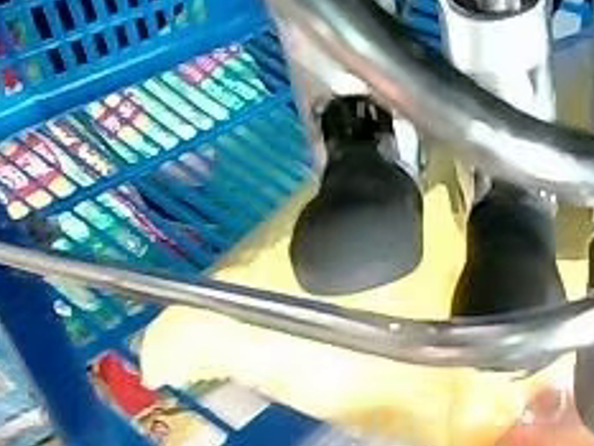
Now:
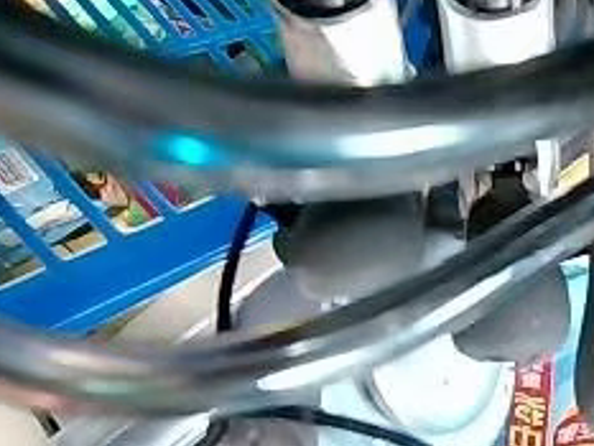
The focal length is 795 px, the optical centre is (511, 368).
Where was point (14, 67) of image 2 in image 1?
moved
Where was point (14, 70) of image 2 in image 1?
moved
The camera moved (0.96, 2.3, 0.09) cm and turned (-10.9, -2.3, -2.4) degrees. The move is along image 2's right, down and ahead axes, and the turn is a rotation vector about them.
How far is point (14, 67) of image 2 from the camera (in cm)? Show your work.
Same point in image 1: it moved, so can't triangulate
Estimated depth: about 6.1 cm
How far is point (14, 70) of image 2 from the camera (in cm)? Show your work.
Same point in image 1: it moved, so can't triangulate
Estimated depth: about 6.2 cm
